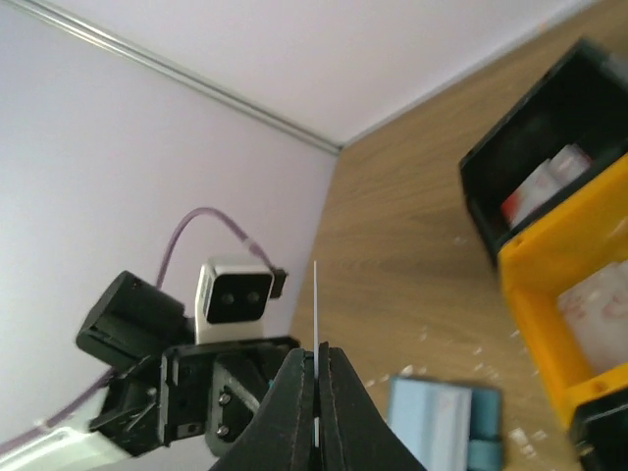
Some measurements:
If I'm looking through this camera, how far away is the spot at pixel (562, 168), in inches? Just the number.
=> 13.8
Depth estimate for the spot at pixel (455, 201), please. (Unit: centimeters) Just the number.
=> 49.2
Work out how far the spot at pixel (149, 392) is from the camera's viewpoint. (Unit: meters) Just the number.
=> 0.331
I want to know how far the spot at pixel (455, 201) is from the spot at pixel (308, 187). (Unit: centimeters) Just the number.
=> 49.3
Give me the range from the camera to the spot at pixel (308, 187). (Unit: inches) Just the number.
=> 36.9
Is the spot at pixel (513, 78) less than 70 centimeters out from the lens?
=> Yes
